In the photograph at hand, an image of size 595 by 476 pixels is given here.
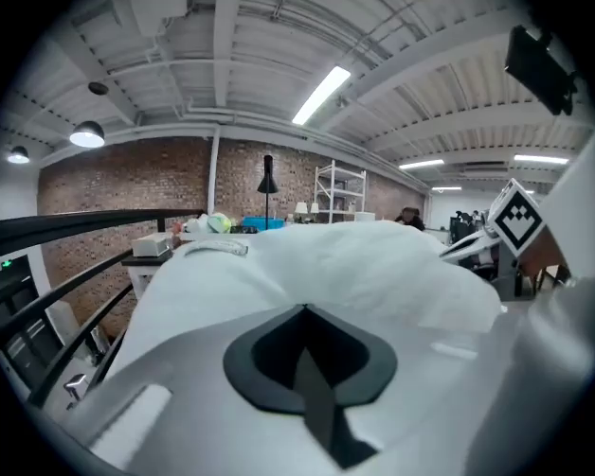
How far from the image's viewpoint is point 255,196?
2.690 metres

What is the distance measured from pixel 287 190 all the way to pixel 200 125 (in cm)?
213.5

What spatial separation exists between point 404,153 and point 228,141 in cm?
468.9

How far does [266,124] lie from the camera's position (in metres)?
2.159

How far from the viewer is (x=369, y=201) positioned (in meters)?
3.906

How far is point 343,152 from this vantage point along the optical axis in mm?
3261

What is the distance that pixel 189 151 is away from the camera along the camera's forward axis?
6.749 ft

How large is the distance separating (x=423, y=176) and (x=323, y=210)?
4.896m

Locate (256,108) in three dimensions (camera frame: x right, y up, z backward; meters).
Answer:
(-0.801, 2.470, -2.112)

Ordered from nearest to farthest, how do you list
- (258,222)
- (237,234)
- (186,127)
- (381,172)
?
(237,234) → (258,222) → (186,127) → (381,172)

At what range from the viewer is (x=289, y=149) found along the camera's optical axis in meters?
2.793

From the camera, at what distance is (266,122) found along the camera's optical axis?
83.53 inches

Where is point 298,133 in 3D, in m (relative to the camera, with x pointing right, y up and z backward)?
(0.020, 2.073, -2.472)

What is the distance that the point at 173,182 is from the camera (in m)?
2.055

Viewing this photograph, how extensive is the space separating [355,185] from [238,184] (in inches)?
115.63

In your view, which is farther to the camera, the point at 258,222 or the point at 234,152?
the point at 234,152

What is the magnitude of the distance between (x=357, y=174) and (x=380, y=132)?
1273 millimetres

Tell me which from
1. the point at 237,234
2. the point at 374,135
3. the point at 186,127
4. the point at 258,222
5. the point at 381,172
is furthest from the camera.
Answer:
the point at 381,172

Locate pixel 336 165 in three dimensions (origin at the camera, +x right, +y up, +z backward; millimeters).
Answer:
(987, 1843, -3307)

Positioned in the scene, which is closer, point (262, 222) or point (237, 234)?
point (237, 234)

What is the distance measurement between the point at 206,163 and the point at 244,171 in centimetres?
75.9

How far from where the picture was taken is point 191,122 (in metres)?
1.847

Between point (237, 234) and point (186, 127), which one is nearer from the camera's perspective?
point (237, 234)
